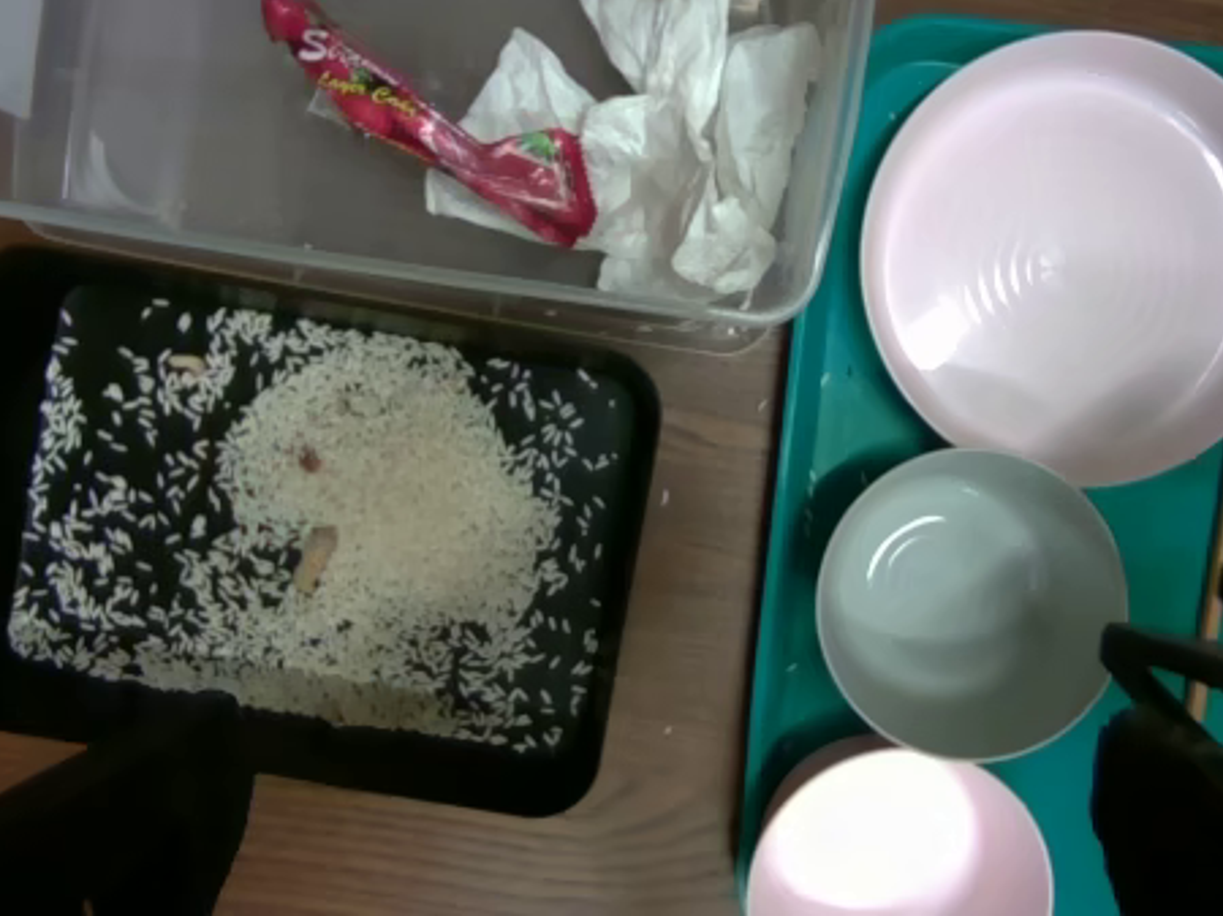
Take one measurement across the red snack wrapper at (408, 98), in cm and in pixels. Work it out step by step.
True size: about 13.6 cm
Edge pixels: (264, 14), (597, 210)
Apparent size = sqrt((597 - 264)^2 + (210 - 14)^2) = 386 px
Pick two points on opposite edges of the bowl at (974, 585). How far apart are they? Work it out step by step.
True size: about 12.0 cm
Edge pixels: (925, 752), (1014, 458)
Apparent size = sqrt((1014 - 925)^2 + (752 - 458)^2) = 307 px
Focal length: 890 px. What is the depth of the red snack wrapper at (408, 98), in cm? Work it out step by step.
Distance = focal length * true size / apparent size = 890 * 13.6 / 386 = 31.4 cm
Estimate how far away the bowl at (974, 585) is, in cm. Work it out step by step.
Distance = focal length * true size / apparent size = 890 * 12.0 / 307 = 34.8 cm
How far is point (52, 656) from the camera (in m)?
0.371
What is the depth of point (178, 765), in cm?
8.2
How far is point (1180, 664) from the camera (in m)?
0.260
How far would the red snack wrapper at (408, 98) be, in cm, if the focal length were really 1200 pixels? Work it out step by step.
Distance = focal length * true size / apparent size = 1200 * 13.6 / 386 = 42.3 cm
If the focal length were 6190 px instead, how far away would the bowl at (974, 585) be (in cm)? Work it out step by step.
Distance = focal length * true size / apparent size = 6190 * 12.0 / 307 = 242.0 cm
